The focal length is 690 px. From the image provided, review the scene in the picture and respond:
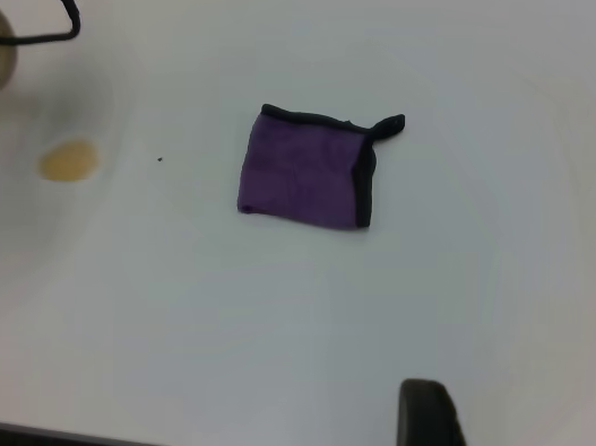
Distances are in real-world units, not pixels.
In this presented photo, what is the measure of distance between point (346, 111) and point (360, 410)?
28.3 cm

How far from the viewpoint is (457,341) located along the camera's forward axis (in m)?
0.512

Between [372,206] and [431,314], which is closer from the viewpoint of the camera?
[431,314]

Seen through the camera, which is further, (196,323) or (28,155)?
(28,155)

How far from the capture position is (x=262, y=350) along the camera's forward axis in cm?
50.2

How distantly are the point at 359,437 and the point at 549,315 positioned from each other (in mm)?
177

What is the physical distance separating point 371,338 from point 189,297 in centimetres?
14.1

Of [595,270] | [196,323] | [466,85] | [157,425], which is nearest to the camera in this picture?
[157,425]

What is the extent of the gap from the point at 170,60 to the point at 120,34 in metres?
0.062

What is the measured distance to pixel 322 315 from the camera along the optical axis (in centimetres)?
52.0

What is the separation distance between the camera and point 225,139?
0.614m

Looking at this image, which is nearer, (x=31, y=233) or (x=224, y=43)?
(x=31, y=233)

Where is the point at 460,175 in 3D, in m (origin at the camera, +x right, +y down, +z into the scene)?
(0.141, -0.041, 0.601)

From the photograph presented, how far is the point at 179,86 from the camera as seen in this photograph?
64.8 cm

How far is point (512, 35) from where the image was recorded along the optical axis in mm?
703

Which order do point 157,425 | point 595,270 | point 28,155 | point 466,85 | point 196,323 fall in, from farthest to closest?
point 466,85
point 28,155
point 595,270
point 196,323
point 157,425

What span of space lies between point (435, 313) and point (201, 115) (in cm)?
27.5

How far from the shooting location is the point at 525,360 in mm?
506

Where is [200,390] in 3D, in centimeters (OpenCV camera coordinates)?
(-6.9, 11.9, 48.4)

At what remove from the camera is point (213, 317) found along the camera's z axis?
1.691ft

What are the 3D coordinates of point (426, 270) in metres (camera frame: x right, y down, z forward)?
(0.102, 0.038, 0.546)

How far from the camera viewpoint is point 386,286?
1.760 ft

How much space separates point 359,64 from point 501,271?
0.250 m
